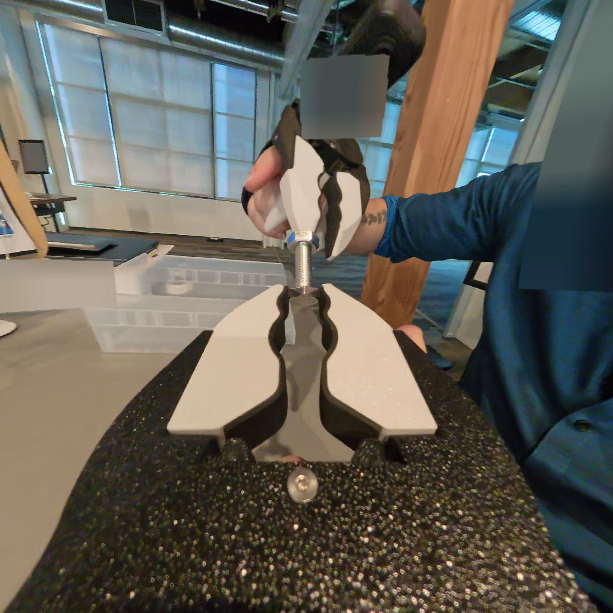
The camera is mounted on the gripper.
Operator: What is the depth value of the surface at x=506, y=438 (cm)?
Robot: 31.2 cm
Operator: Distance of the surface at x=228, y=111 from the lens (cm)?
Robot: 426.0 cm
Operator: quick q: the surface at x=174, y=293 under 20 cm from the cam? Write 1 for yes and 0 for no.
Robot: 0
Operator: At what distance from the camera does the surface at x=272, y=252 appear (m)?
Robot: 4.592 m
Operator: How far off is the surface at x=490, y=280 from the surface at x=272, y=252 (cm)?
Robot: 441.1 cm
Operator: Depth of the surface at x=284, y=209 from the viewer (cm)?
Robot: 17.8 cm
